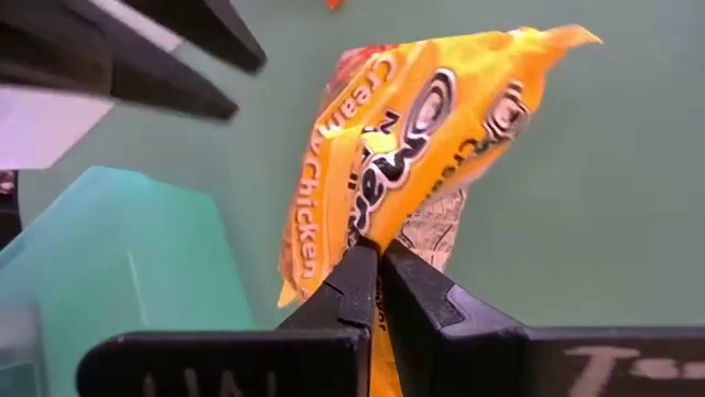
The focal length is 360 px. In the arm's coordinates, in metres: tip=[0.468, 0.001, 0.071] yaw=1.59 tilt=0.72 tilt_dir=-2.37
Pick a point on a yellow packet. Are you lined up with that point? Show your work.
Yellow packet: at (408, 154)
Going straight down, the gripper lands at: (445, 257)
Gap right in the picture: about 0.016 m (measured parallel to the ground, though from here the point appears left of the landing spot)
Gap up in the picture: about 0.027 m
Picture right, in the arm's axes = (cos(yaw), sin(yaw)) = (cos(1.59), sin(1.59)) = (-0.019, 1.000)
Picture up, in the arm's axes = (-sin(yaw), cos(yaw)) = (-1.000, -0.019)
Move = gap right * picture right + gap up * picture up = 0.016 * (-0.019, 1.000) + 0.027 * (-1.000, -0.019) = (-0.027, 0.015) m
New position = tip + move = (0.468, 0.001) + (-0.027, 0.015) = (0.441, 0.016) m
Distance to move = sqrt((-0.027)^2 + 0.015^2) = 0.031 m
Lined up (within 0.02 m)? 0.031 >= 0.02, so no
